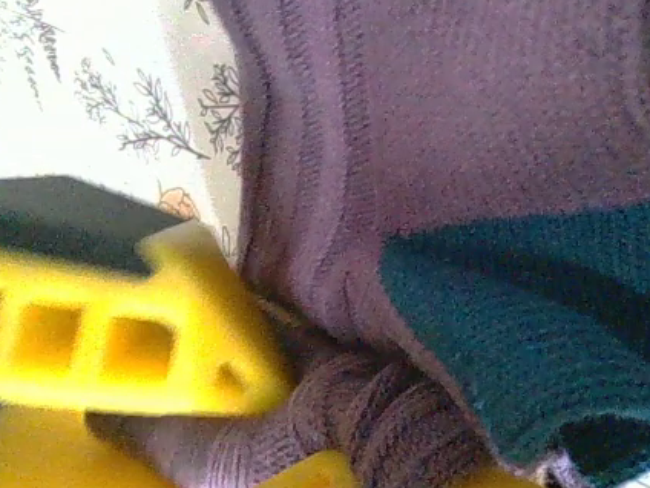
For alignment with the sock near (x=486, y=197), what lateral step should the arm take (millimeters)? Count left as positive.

-14

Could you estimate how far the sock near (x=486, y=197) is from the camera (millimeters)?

83

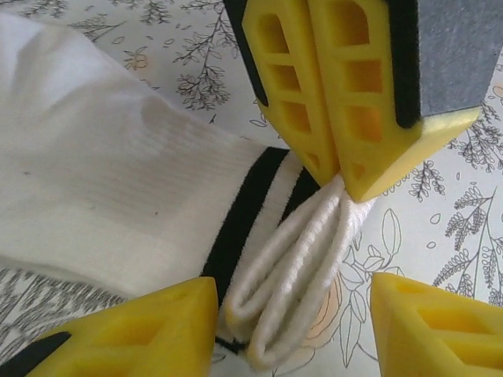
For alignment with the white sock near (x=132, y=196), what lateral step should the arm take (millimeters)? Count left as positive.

59

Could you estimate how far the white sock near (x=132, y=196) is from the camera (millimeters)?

129

